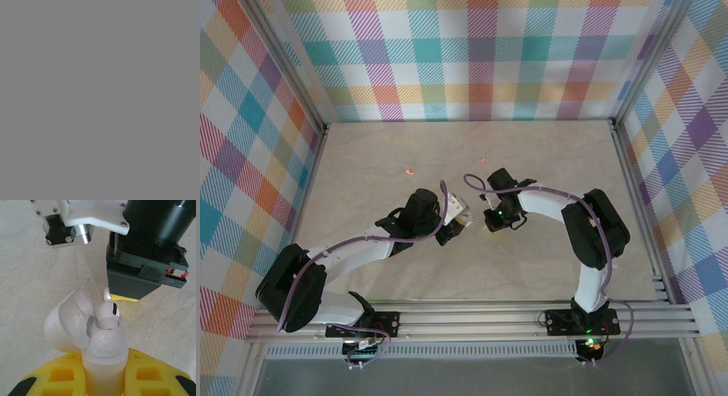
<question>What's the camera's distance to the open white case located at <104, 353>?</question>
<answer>2.6 inches</answer>
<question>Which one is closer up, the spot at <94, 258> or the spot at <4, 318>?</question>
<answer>the spot at <4, 318></answer>
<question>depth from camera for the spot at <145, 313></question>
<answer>8.4 inches</answer>
